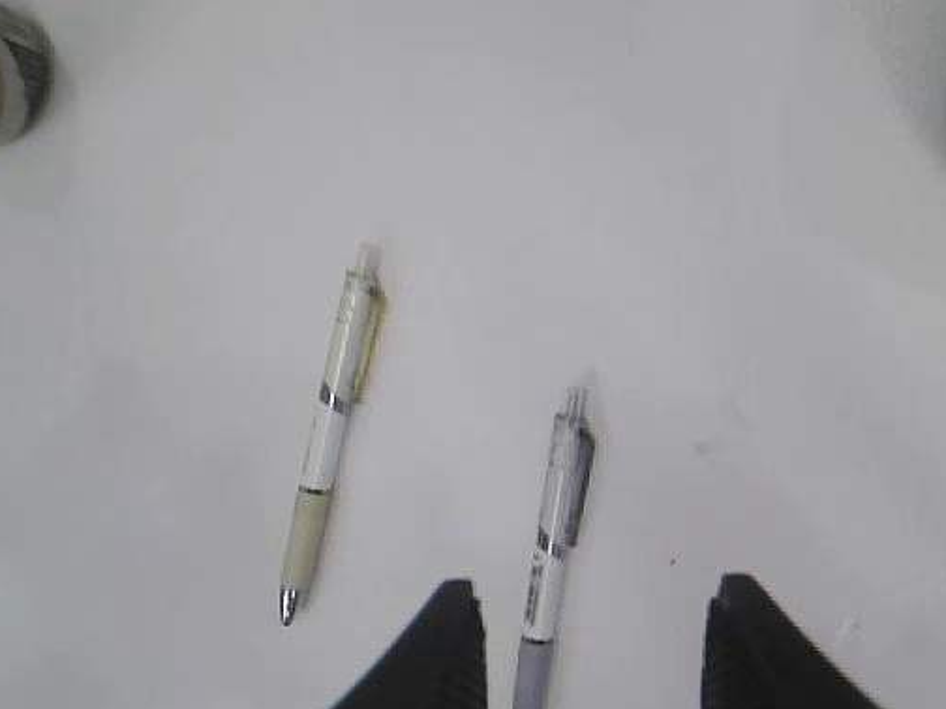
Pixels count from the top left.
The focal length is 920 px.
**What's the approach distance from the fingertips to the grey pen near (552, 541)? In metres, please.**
0.184

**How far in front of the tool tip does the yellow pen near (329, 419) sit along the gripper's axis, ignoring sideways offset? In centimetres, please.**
21.7

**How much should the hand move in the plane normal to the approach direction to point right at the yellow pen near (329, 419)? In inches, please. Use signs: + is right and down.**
-3.7, 2.9

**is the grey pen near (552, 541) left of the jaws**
yes

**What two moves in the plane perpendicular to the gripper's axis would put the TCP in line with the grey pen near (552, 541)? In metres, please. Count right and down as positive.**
-0.011, 0.108

